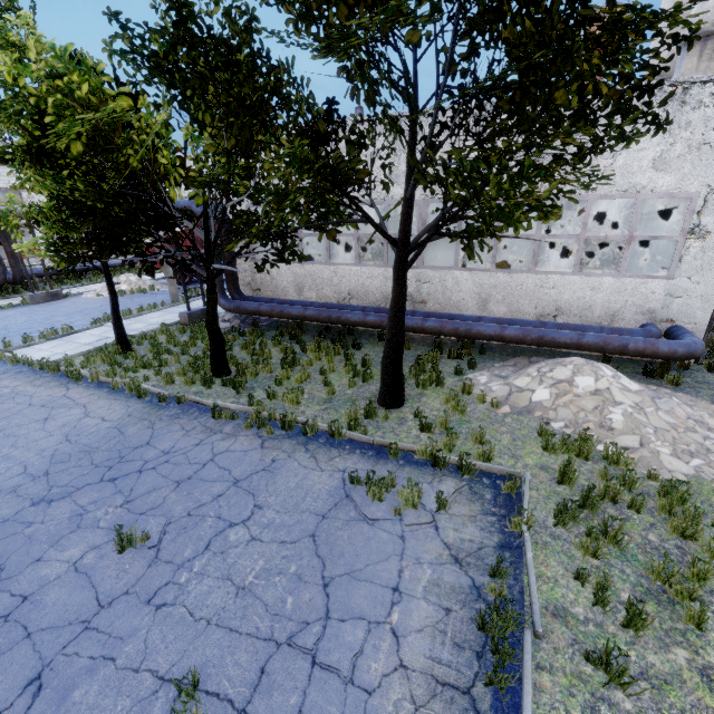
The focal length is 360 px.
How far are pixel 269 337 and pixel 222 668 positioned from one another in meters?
11.9

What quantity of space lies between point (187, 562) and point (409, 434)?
4903 mm

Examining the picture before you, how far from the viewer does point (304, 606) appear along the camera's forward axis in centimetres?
464

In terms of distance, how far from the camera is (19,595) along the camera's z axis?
482cm

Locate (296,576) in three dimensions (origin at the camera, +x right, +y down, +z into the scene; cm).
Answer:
(-86, 308, 502)

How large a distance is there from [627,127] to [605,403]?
8.20 meters

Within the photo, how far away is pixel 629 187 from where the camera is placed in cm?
1073

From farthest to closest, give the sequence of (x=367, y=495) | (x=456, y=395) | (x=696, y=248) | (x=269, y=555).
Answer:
1. (x=696, y=248)
2. (x=456, y=395)
3. (x=367, y=495)
4. (x=269, y=555)

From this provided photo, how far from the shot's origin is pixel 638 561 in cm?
516

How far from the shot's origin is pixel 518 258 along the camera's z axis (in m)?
13.5

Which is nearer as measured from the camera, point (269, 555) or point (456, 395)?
point (269, 555)

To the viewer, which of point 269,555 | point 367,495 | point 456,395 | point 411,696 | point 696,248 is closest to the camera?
point 411,696

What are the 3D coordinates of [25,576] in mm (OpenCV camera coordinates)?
(-4721, 3118, 5078)

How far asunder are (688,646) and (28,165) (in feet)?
53.8

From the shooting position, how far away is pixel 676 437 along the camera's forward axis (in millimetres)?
7746

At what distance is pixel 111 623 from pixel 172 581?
74 centimetres

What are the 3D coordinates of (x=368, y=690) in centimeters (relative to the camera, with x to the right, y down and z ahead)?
(13, 356, 381)

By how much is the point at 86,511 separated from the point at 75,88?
22.9ft

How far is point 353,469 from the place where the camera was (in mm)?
7125

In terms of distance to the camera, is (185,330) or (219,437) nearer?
(219,437)

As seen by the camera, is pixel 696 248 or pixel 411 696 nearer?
pixel 411 696

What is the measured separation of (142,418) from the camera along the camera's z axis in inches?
354

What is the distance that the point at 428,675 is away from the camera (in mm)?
3926
